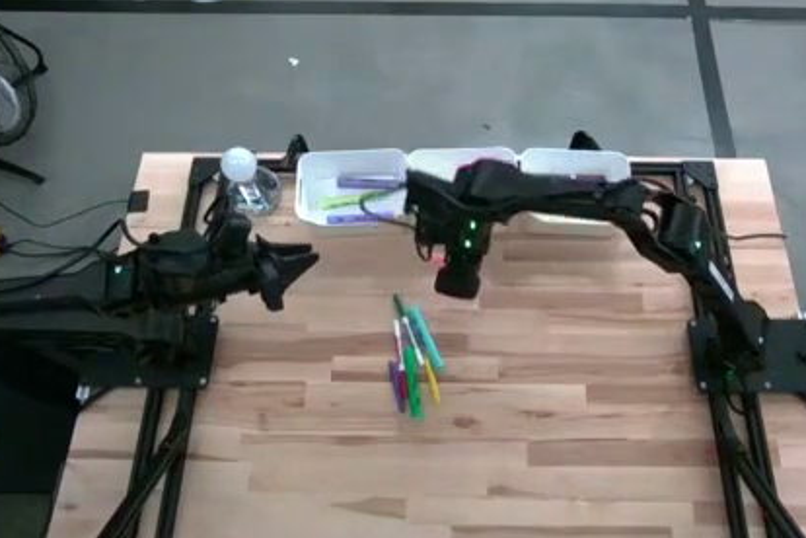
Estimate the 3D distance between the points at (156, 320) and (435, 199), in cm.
44.6
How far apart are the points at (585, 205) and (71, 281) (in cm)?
64.3
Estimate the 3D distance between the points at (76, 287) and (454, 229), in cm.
50.2
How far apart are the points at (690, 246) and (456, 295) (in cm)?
34.6
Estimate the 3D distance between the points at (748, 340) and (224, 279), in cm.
73.6
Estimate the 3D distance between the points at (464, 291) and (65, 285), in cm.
52.8
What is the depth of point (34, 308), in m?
0.774
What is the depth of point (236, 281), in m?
0.822
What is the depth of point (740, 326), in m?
0.886
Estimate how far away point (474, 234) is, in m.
0.896
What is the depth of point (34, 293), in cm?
76.2
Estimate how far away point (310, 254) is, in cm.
86.9
